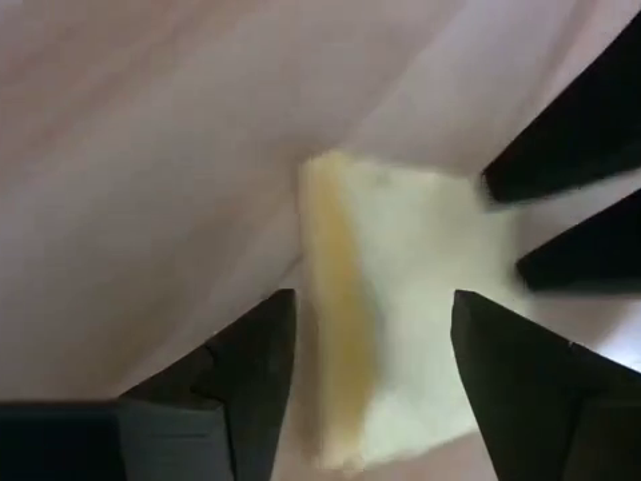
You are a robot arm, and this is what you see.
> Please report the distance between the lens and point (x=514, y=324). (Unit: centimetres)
8.5
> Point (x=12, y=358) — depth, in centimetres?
8.5
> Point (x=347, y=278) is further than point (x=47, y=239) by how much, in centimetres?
2.1
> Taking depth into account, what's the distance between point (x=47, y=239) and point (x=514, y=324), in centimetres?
9.6
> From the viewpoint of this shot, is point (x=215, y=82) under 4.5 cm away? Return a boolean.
False
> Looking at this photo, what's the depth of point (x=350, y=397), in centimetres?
10.7
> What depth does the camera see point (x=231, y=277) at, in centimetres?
10.4
